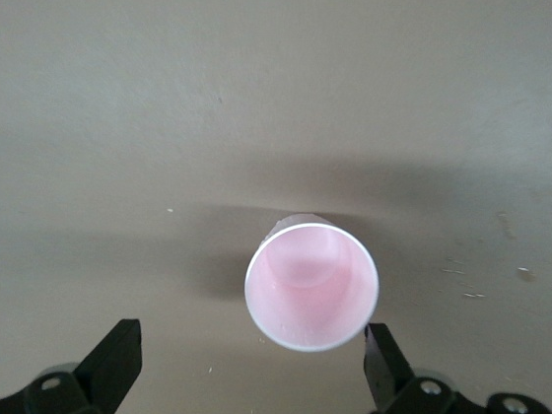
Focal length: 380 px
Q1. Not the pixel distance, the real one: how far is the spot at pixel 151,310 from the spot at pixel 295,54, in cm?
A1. Approximately 22.9 cm.

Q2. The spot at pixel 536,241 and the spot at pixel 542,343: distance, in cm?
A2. Approximately 8.8 cm.

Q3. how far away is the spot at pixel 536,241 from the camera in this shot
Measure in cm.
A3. Approximately 30.0 cm.

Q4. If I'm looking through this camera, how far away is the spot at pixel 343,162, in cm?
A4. Approximately 28.9 cm.

